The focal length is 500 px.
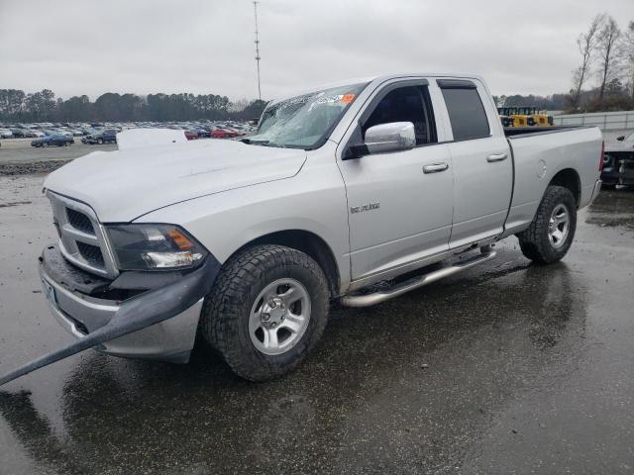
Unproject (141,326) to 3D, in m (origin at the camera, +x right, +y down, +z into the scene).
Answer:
(-0.92, 0.47, 2.62)

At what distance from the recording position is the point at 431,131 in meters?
4.12

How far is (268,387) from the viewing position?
10.4 feet

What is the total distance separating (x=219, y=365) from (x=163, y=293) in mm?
1015

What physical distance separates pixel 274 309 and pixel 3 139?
75.1 metres

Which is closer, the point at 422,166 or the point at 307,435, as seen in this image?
the point at 307,435

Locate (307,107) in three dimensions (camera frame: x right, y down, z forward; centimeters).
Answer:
(-8, -107, 410)

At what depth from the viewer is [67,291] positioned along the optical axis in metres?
3.01

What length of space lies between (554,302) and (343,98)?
8.53 feet

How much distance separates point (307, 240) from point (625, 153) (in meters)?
9.59

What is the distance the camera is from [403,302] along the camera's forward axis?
4.65 meters

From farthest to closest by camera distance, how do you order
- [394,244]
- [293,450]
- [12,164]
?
[12,164] → [394,244] → [293,450]

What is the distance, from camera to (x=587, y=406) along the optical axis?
2850 millimetres

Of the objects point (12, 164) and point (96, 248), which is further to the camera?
point (12, 164)

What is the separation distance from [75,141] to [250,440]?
205 ft

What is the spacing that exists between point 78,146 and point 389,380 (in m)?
46.6

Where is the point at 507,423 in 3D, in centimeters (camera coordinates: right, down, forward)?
(104, 101, 272)

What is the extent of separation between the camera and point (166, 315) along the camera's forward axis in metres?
2.66

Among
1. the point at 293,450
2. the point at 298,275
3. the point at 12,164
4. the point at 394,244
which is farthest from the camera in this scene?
the point at 12,164

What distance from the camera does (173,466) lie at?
8.12ft

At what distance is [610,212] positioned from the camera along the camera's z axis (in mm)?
8789

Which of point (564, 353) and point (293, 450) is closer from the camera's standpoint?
point (293, 450)

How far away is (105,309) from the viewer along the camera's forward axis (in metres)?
2.75
